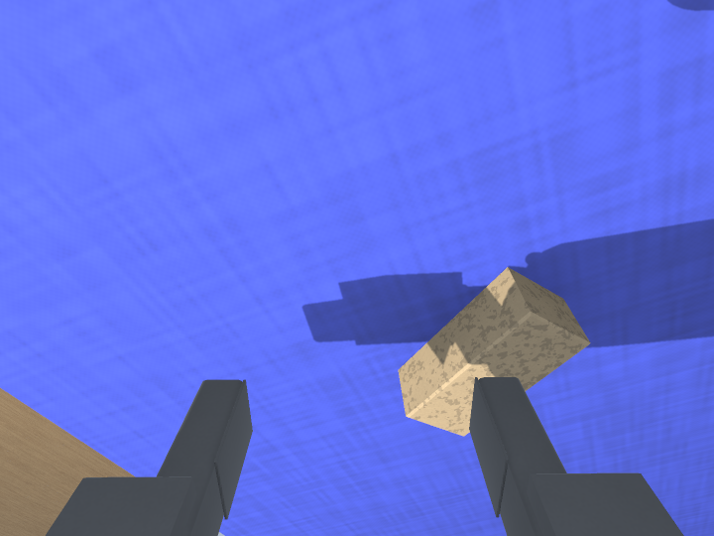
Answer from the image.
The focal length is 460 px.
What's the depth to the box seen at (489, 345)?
~14.6 centimetres
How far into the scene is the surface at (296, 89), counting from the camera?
~11.4 centimetres
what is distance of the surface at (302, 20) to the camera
~10.4 centimetres
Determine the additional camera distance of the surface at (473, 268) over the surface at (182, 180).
~2.7 centimetres
